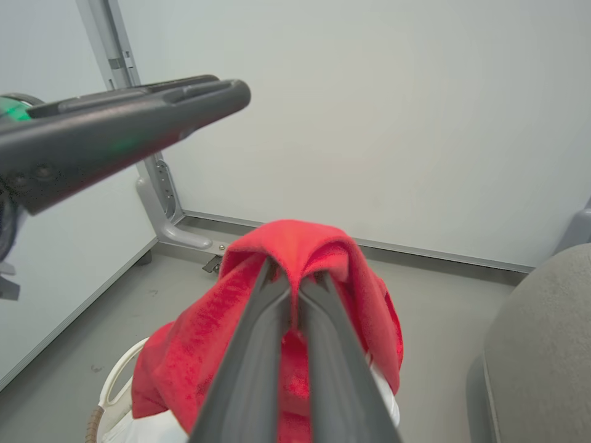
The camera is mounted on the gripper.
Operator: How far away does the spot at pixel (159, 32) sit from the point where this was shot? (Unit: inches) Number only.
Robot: 24.0
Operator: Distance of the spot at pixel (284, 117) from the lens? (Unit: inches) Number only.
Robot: 25.1
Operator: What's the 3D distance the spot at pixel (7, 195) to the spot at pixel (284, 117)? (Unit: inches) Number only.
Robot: 23.3
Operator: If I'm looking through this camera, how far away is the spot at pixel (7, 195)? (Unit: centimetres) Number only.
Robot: 8.9
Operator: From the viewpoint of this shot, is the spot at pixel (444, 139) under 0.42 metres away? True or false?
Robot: false
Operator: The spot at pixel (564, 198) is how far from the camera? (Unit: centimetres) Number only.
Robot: 55.9
